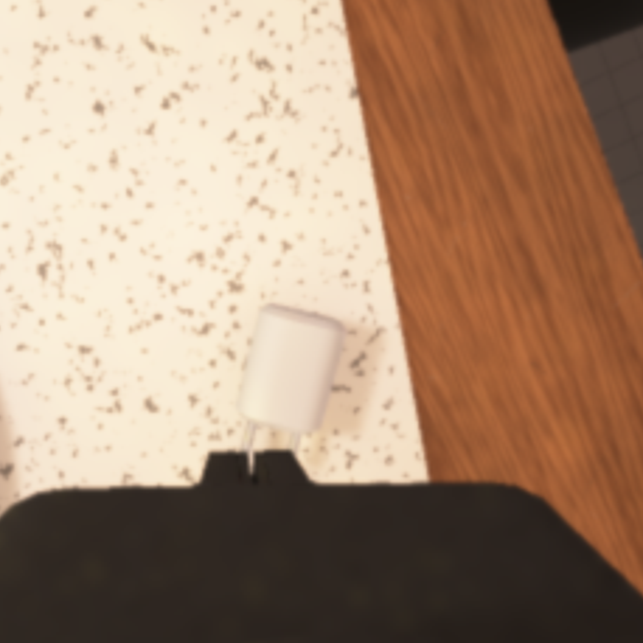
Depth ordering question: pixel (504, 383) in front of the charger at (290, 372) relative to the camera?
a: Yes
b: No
b
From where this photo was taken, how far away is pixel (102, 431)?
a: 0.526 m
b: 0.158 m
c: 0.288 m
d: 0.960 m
c
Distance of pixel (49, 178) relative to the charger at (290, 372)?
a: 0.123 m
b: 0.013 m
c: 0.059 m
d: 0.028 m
a
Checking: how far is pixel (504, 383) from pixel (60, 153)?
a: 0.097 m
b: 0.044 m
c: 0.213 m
c
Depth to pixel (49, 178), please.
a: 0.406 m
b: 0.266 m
b
